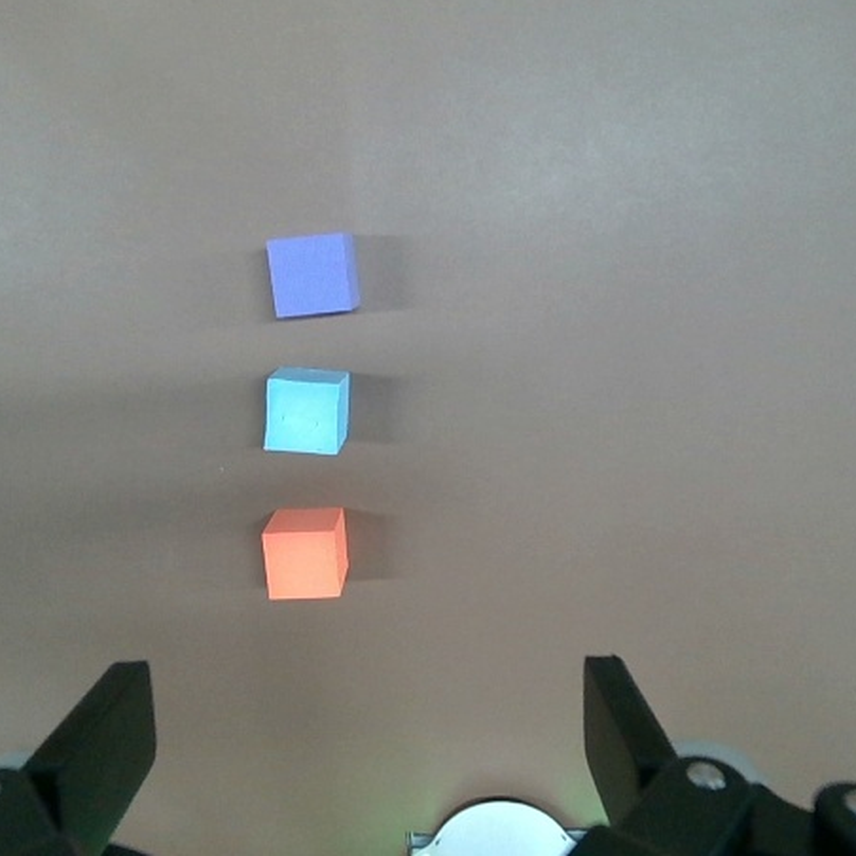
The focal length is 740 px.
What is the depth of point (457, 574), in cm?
67.9
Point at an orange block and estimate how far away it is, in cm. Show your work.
Location: (302, 538)
Endpoints: (302, 511), (307, 598)
Size in the image = sqrt((307 - 302)**2 + (598 - 511)**2) = 87 px
Real size ~ 7.5 cm
Depth = focal length * real size / size in the image = 740 * 7.5 / 87 = 63.8 cm
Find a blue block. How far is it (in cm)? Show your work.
Location: (313, 269)
Endpoints: (272, 279), (355, 270)
Size in the image = sqrt((355 - 272)**2 + (279 - 270)**2) = 83 px
Real size ~ 6.6 cm
Depth = focal length * real size / size in the image = 740 * 6.6 / 83 = 58.8 cm
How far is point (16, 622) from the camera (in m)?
0.712
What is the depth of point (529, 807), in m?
0.725
